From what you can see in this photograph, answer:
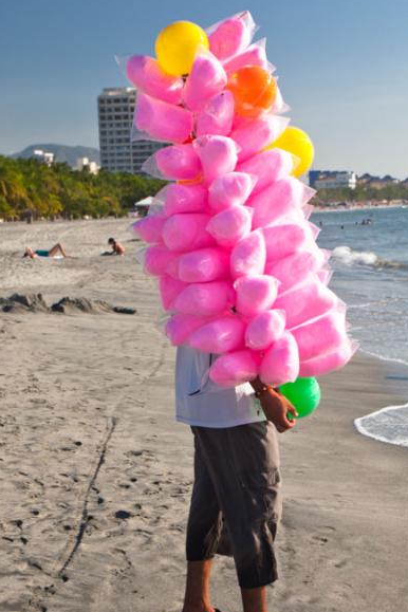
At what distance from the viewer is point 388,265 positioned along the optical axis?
114ft

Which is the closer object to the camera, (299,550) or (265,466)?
(265,466)

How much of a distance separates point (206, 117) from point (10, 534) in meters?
2.39

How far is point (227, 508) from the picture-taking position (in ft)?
10.6

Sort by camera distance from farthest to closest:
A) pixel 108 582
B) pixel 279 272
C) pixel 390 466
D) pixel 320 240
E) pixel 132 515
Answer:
pixel 320 240
pixel 390 466
pixel 132 515
pixel 108 582
pixel 279 272

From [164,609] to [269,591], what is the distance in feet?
1.53

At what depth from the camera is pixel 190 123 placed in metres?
3.31

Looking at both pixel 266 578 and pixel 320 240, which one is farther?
pixel 320 240

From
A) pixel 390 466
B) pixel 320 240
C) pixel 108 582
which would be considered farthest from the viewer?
pixel 320 240

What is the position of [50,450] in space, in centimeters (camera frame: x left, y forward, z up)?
(102, 600, -96)

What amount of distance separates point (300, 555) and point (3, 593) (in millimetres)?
1354

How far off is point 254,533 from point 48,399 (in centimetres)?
469

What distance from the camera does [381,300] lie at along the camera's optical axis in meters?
19.8

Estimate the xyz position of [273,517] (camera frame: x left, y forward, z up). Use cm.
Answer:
(-25, 324, -76)

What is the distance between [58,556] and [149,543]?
1.44ft

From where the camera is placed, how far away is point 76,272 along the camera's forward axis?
2499 cm

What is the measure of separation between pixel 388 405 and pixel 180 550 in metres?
4.56

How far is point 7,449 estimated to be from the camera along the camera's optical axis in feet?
19.7

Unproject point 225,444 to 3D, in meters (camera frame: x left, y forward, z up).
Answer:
(-0.08, 3.23, -0.49)

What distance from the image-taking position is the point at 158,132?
10.9 ft

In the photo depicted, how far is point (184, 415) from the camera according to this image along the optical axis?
3305mm

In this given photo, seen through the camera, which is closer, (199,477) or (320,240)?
(199,477)

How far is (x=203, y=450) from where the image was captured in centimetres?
330
